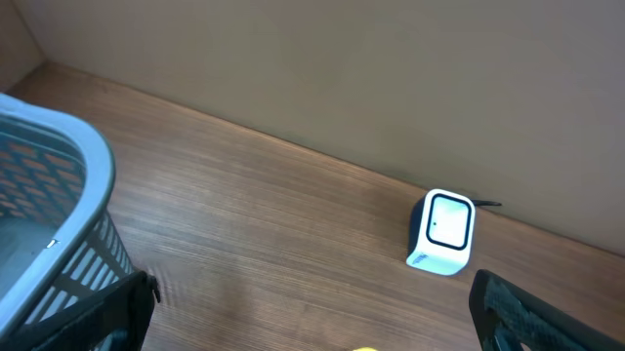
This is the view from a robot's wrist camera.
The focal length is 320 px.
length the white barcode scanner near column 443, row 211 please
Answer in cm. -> 14.0cm
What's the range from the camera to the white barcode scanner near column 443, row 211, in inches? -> 20.5in
